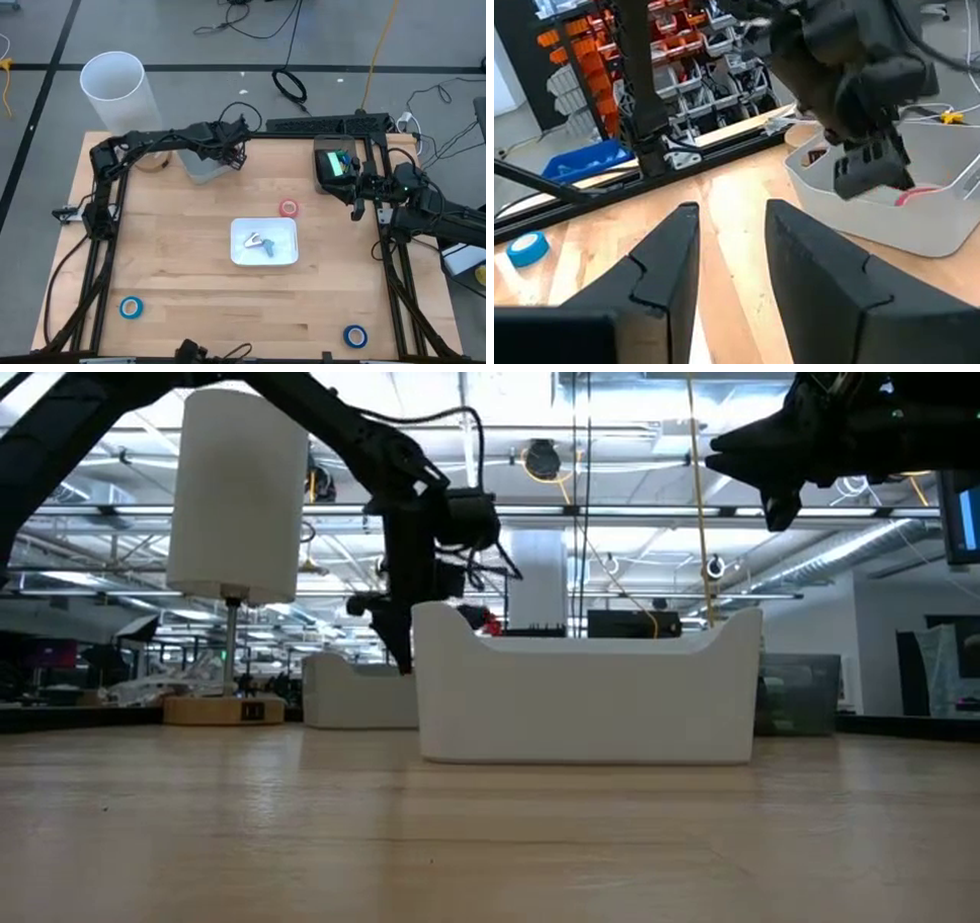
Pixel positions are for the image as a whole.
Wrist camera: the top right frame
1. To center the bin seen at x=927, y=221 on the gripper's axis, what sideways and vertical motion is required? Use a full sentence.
The in-plane displacement between the gripper axis and the bin seen at x=927, y=221 amounts to 21.3 cm to the right and 15.2 cm down.
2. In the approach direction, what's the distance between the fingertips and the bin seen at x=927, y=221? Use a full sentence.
Projected onto the approach axis, the distance from the fingertips to the bin seen at x=927, y=221 comes to 25.3 cm.
